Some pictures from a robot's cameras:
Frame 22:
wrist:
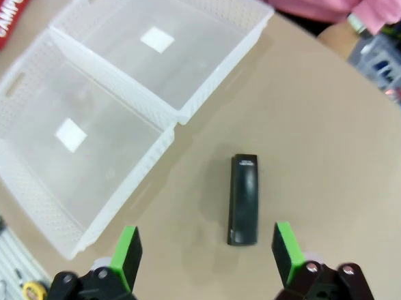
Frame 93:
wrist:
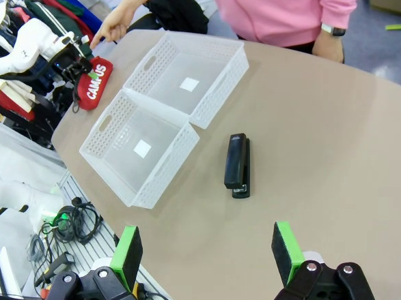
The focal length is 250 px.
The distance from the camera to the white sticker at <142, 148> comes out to 0.620 m.
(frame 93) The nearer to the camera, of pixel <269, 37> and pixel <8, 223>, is pixel <269, 37>.
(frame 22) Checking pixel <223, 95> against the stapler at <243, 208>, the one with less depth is the stapler at <243, 208>.
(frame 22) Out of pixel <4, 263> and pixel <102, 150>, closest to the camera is pixel <102, 150>.
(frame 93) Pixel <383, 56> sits 1.301 m from the camera.
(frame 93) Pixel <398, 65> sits 1.223 m from the camera.
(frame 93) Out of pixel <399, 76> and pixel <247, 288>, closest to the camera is pixel <247, 288>.
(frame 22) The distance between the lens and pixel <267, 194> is 0.325 m.
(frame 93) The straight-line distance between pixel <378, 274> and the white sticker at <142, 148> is 0.579 m.
